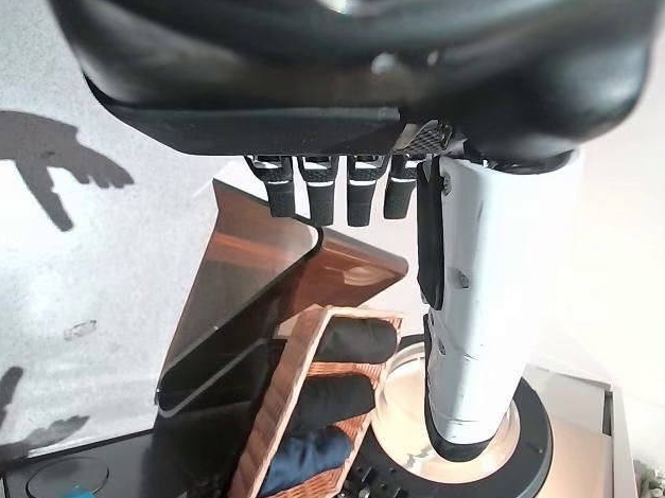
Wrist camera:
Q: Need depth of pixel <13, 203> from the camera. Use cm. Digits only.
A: 44.9
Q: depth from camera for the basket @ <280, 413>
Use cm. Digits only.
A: 41.1
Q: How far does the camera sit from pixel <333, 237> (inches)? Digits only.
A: 17.8
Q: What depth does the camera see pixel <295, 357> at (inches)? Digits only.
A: 16.7
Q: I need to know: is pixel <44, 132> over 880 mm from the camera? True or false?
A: False
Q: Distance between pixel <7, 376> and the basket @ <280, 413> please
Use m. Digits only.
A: 0.360
